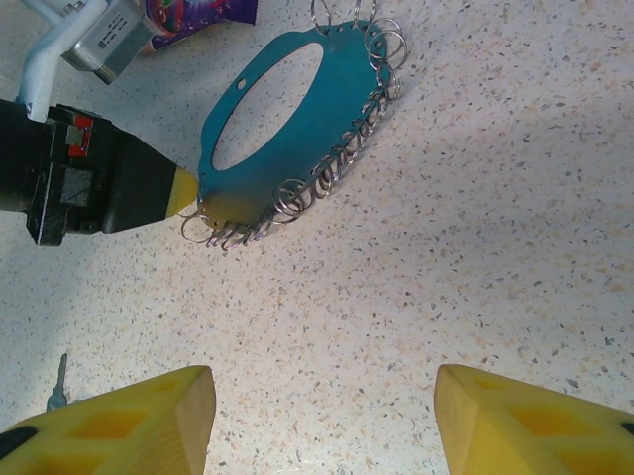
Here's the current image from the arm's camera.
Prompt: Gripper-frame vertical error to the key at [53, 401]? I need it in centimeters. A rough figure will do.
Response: 19 down

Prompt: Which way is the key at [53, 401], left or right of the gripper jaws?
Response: left

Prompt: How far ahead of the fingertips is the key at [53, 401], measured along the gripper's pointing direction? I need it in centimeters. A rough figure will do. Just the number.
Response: 16

